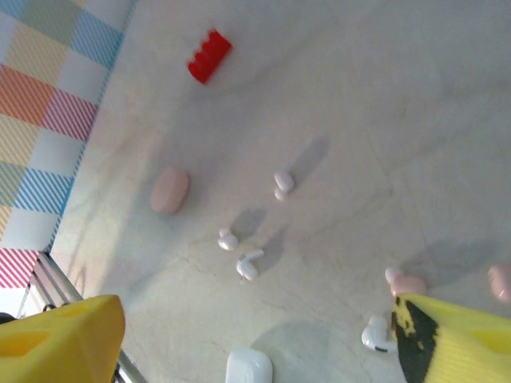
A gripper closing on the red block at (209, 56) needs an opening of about 35 mm.
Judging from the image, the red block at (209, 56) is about 63 mm long.
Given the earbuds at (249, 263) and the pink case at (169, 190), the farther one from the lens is the pink case.
